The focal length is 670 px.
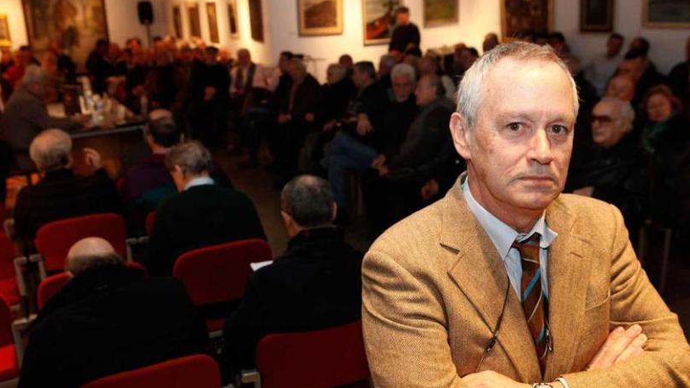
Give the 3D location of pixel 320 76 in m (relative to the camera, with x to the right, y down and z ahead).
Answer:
(-0.40, -1.93, 11.13)

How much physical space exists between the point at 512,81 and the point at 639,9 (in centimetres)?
835

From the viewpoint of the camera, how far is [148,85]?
1158cm

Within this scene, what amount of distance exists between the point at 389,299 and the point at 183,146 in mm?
2976

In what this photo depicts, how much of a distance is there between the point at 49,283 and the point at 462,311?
2451 mm

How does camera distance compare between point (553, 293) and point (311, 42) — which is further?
point (311, 42)

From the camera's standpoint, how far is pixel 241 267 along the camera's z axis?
3376 millimetres

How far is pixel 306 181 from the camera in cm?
306

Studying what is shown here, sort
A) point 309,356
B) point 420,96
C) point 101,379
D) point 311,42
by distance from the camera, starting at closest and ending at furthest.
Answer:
1. point 101,379
2. point 309,356
3. point 420,96
4. point 311,42

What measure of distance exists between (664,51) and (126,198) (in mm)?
6649

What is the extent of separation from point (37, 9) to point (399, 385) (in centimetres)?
1757

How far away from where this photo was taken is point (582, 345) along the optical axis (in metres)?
1.34

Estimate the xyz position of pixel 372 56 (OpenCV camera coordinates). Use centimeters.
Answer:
(46, -233, 1142)

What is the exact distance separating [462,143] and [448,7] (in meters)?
11.2

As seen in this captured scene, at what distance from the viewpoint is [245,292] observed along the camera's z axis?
2.57 metres

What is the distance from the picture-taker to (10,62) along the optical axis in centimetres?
1418

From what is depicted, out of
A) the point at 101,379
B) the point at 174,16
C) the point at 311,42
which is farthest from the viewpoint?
the point at 174,16

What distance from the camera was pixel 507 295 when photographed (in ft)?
4.17

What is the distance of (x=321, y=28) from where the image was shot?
10914mm

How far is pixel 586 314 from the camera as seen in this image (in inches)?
52.4

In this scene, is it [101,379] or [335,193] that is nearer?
[101,379]

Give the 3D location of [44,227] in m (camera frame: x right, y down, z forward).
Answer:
(-1.70, 0.19, 3.85)

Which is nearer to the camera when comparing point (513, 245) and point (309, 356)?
point (513, 245)
